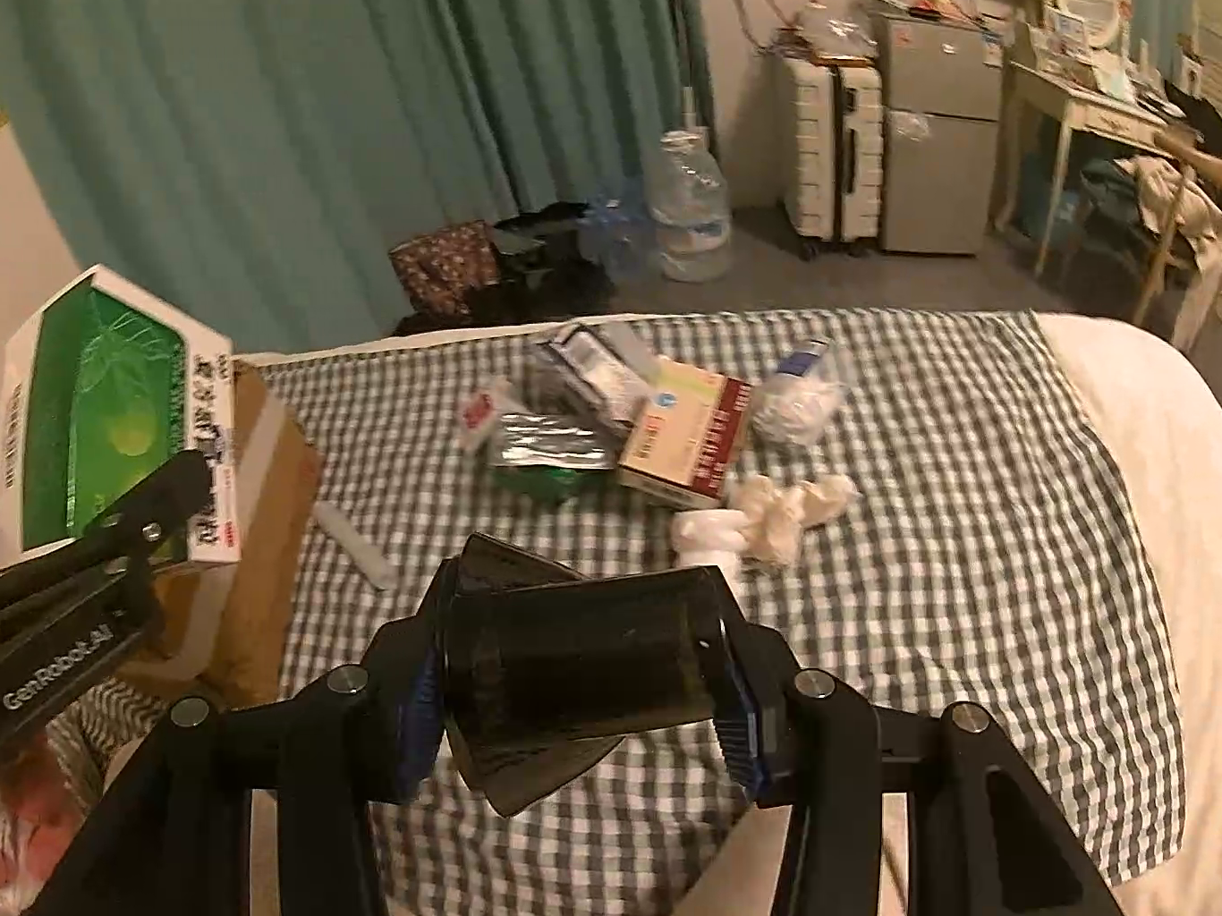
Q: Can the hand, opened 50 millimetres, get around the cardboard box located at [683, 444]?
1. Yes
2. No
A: 2. No
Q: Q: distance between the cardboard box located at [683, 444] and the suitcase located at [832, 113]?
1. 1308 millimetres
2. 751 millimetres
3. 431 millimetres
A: 1. 1308 millimetres
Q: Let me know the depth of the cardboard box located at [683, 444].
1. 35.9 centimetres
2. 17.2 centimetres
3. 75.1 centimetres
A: 1. 35.9 centimetres
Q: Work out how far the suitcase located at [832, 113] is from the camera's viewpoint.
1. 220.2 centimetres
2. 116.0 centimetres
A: 2. 116.0 centimetres
